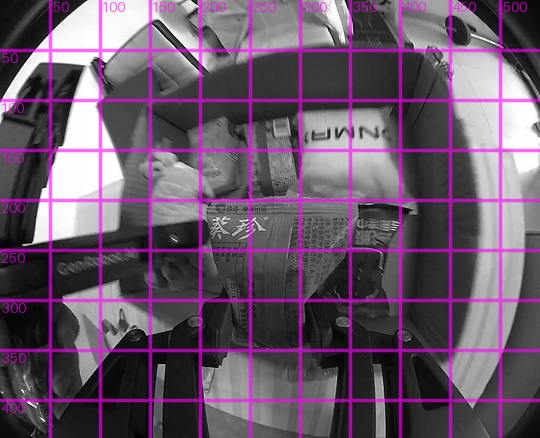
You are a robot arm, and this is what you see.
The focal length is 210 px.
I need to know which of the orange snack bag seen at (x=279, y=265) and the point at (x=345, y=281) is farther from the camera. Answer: The point at (x=345, y=281).
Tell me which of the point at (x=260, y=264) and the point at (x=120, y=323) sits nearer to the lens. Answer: The point at (x=260, y=264).
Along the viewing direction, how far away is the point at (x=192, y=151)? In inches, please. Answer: 9.6 inches.
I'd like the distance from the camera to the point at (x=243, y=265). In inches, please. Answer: 3.4 inches.
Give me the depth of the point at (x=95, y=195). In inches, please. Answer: 18.1 inches.
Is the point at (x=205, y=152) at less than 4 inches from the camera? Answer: No.
